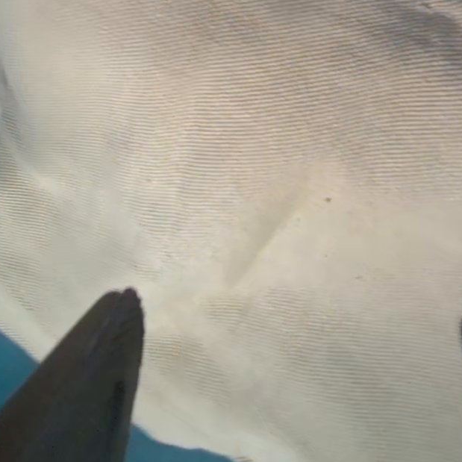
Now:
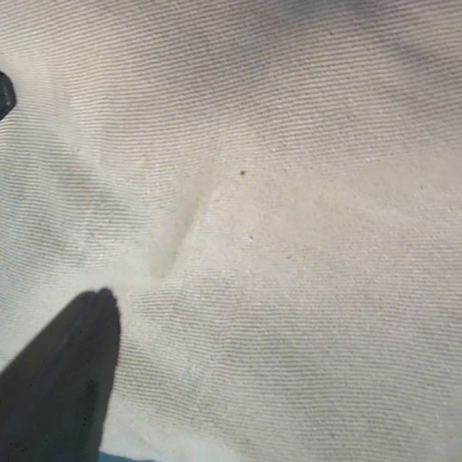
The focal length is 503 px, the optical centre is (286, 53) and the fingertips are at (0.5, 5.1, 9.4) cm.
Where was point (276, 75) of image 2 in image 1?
[370, 115]
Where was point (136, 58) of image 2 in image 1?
[236, 89]
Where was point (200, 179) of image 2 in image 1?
[285, 203]
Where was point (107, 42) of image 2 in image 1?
[208, 71]
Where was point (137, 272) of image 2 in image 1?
[209, 279]
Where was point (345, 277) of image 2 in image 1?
[412, 300]
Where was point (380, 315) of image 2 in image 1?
[444, 339]
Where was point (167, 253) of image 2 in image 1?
[240, 263]
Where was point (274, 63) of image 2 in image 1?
[369, 104]
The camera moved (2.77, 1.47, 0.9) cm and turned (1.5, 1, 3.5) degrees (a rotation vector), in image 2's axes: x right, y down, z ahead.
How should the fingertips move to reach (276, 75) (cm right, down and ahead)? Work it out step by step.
Match in image 1: (370, 115)
Lens distortion: small
Without the rotation = (370, 115) rotated by (-1.5, -1, -3.5) degrees = (365, 123)
Disparity in x = 365 - 276 = 89 px
Pixels from centre = 365 - 286 = 79 px
Depth = (focal length · move right - pixels from centre · move ahead) / disparity = (503 · 2.77 - 79 · 0.9) / 89 = (1393.31 - 71.1) / 89 = 1322.21 / 89 = 14.9 cm
Right of the camera = (x - centre x) · depth / focal length = (276 - 286) · 14.9 / 503 = -0.3 cm
Down from the camera = (y - centre y) · depth / focal length = (75 - 53) · 14.9 / 503 = 0.7 cm
From the fingertips = (right, down, depth) - fingertips = (-0.3, 0.7, 14.9) - (0.5, 5.1, 9.4) = (-0.8, -4.4, 5.5) cm
Is that point where the fingertips would close? no
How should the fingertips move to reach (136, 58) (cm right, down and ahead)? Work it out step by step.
Match in image 1: (236, 89)
Lens distortion: small
Without the rotation = (236, 89) rotated by (-1.5, -1, -3.5) degrees = (230, 106)
Disparity in x = 230 - 136 = 94 px
Pixels from centre = 230 - 286 = -56 px
Depth = (focal length · move right - pixels from centre · move ahead) / disparity = (503 · 2.77 - (-56) · 0.9) / 94 = (1393.31 - (-50.4)) / 94 = 1443.71 / 94 = 15.4 cm
Right of the camera = (x - centre x) · depth / focal length = (136 - 286) · 15.4 / 503 = -4.6 cm
Down from the camera = (y - centre y) · depth / focal length = (58 - 53) · 15.4 / 503 = 0.2 cm
From the fingertips = (right, down, depth) - fingertips = (-4.6, 0.2, 15.4) - (0.5, 5.1, 9.4) = (-5.1, -4.9, 6.0) cm
Is that point where the fingertips would close? no
